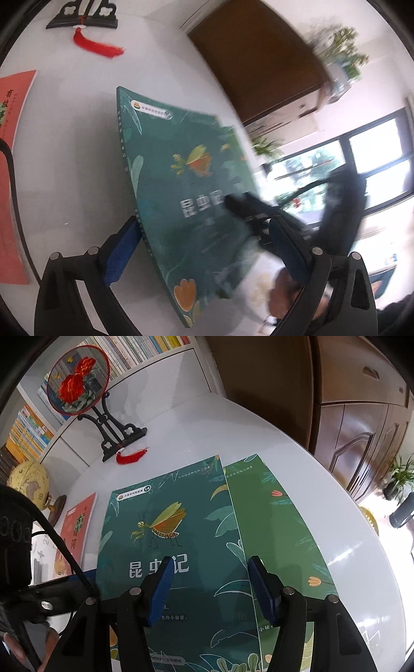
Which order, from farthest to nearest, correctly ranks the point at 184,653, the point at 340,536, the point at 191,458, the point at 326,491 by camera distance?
the point at 191,458, the point at 326,491, the point at 340,536, the point at 184,653

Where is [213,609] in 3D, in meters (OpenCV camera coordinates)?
(0.004, 0.071, 0.111)

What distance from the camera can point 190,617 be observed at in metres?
0.112

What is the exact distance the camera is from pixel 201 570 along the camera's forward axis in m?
0.129

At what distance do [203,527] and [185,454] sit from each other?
0.526 feet

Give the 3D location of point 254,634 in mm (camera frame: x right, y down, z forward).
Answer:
(35, 87, 95)

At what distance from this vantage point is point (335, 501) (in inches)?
5.52

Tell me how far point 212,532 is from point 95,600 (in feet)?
0.356

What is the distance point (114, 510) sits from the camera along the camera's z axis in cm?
19.1

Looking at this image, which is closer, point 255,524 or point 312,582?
point 312,582

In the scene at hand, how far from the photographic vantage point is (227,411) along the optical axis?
28.9 centimetres

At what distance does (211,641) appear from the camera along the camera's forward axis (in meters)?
0.099

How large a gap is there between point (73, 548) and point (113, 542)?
18.8 cm

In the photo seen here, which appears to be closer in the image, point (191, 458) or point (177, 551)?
point (177, 551)

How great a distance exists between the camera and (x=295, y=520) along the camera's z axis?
0.432ft

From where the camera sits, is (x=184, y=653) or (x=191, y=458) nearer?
(x=184, y=653)

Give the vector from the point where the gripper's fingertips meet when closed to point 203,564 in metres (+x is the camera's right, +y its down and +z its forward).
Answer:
(-0.006, 0.002, 0.002)

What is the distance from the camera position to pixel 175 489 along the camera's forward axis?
0.178 meters

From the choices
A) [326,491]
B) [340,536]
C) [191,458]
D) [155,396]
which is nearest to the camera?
[340,536]

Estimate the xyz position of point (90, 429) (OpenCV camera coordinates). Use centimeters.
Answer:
(-36.1, -27.5, 32.9)

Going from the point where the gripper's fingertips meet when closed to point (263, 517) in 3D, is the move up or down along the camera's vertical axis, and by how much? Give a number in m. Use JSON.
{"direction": "up", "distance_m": 0.038}

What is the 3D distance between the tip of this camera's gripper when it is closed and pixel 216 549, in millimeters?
13

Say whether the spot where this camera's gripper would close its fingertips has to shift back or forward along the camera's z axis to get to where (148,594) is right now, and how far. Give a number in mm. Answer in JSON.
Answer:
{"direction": "back", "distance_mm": 54}

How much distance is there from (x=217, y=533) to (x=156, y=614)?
0.086 m

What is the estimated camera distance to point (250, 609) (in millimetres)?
105

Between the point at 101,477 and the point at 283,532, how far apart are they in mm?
407

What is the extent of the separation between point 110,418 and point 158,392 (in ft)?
0.525
